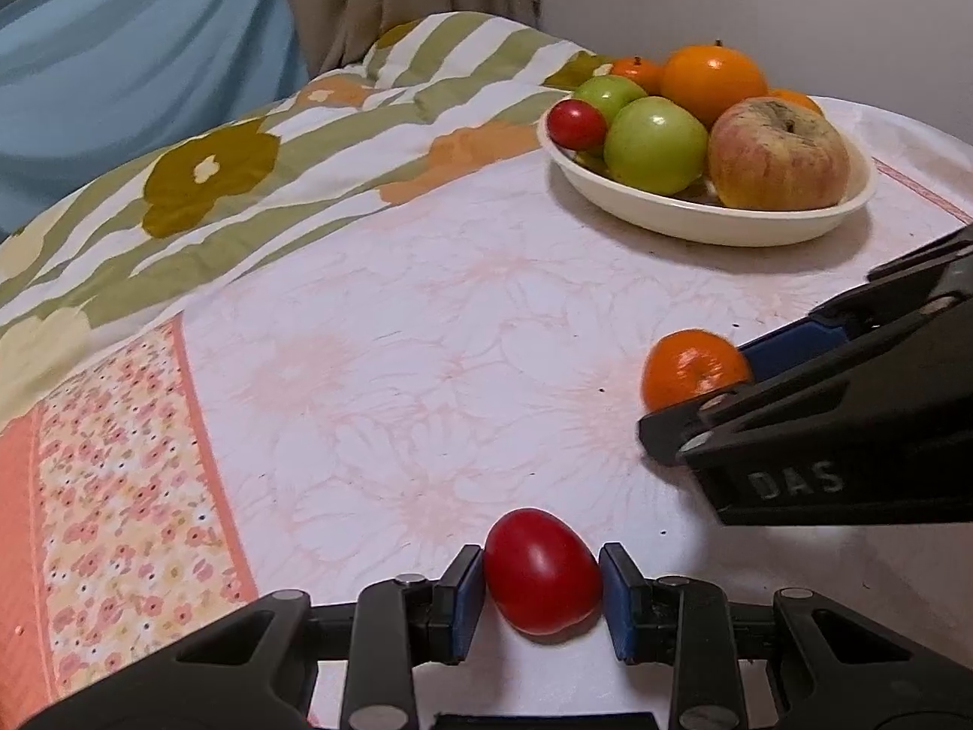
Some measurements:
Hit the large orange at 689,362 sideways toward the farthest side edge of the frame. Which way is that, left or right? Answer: left
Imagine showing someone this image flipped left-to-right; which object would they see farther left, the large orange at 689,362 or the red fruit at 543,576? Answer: the large orange
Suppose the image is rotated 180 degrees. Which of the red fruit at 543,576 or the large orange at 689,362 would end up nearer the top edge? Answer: the red fruit
